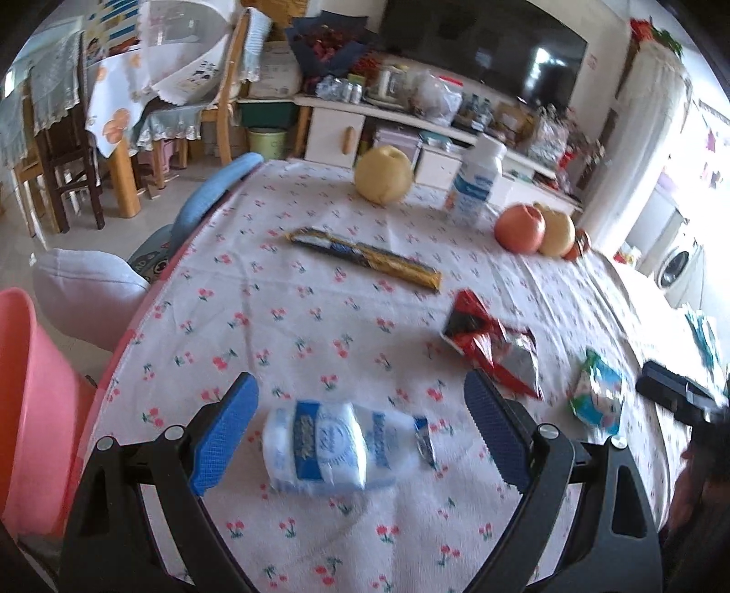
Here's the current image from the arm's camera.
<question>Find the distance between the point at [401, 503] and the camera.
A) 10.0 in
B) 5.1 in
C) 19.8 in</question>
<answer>B</answer>
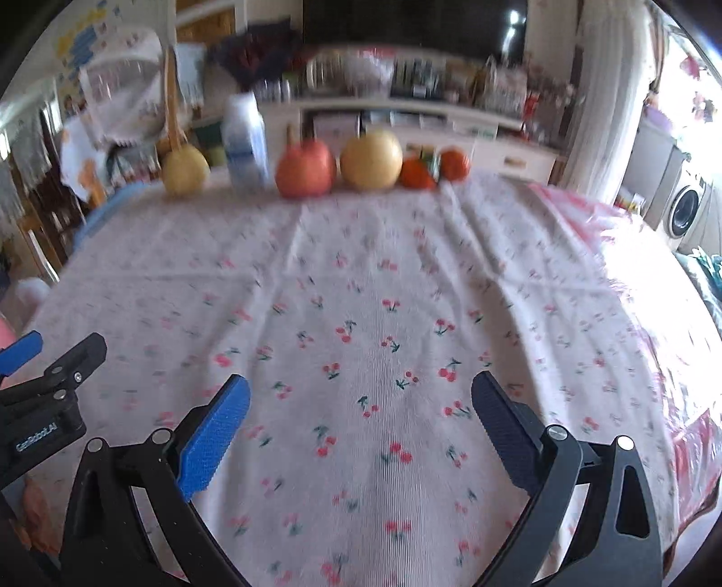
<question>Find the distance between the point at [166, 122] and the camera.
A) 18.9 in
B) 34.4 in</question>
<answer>B</answer>
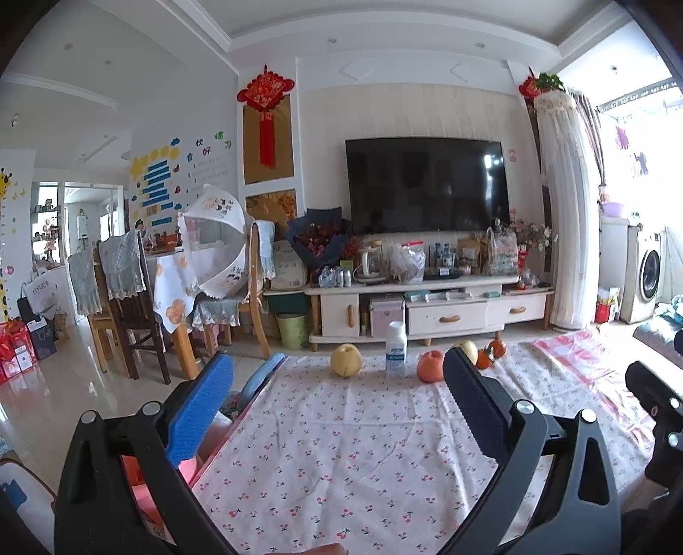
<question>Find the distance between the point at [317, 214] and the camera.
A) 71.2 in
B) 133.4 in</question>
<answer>A</answer>
